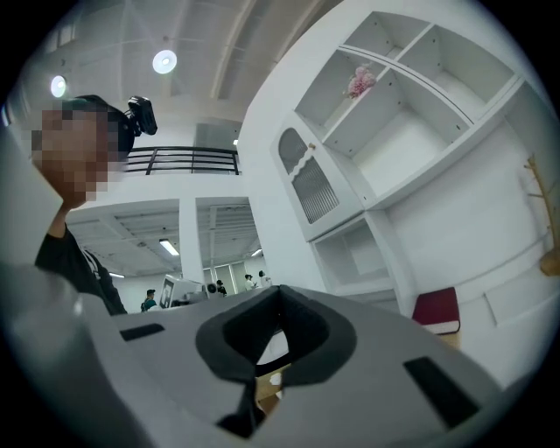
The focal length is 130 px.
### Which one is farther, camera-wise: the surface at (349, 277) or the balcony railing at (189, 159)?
The balcony railing at (189, 159) is further away.

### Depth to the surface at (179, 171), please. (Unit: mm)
Depth: 1886 millimeters.

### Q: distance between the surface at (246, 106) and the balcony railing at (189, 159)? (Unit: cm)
Straight line: 242.2 centimeters.

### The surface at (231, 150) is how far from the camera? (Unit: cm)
Around 246.7 centimeters.

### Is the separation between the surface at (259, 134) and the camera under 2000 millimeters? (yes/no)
Yes

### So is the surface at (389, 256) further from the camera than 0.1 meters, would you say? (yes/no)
Yes

